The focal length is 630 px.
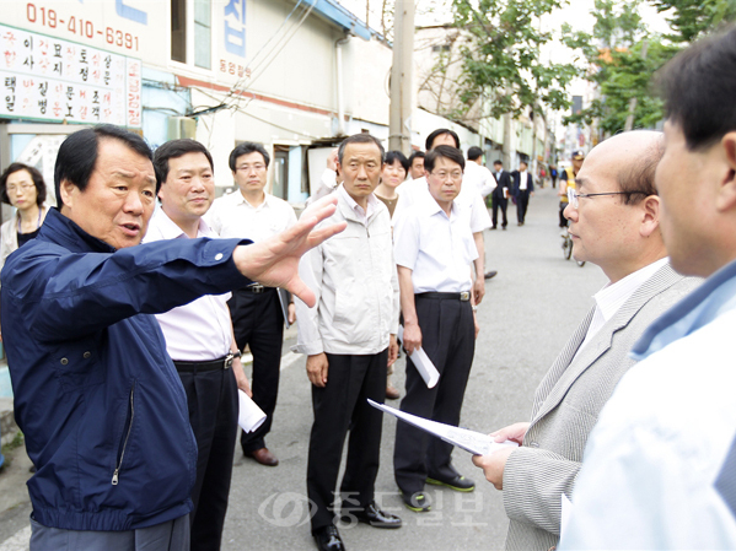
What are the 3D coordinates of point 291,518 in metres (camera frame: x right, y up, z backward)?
(-0.43, -1.38, -3.56)

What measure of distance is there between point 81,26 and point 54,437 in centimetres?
496

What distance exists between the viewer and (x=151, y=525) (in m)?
1.74

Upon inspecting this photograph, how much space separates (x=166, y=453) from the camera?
1.75 m

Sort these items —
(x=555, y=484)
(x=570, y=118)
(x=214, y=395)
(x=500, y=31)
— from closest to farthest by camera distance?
(x=555, y=484) < (x=214, y=395) < (x=500, y=31) < (x=570, y=118)

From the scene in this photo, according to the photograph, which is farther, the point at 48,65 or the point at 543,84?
the point at 543,84

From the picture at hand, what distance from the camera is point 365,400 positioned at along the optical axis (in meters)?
3.41

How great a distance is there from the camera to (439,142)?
19.4ft

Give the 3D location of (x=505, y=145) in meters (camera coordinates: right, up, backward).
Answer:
(5.85, 5.53, -26.57)

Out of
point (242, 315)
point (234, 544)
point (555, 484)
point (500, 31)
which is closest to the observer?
point (555, 484)

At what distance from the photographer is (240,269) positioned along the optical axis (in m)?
1.37

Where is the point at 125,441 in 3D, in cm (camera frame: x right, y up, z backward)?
(-64, -44, -167)

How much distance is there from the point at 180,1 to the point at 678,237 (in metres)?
7.60

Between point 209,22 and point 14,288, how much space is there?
7.07 meters

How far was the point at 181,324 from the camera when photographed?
8.81 feet

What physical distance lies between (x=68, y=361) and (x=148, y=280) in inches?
16.0

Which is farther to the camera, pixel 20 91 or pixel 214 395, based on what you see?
pixel 20 91

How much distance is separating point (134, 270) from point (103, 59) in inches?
198

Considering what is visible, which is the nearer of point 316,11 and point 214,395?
point 214,395

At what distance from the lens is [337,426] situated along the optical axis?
330 centimetres

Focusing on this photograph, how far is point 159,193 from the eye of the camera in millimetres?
3029

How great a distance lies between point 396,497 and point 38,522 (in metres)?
2.48

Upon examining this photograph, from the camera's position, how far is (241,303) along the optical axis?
436 centimetres
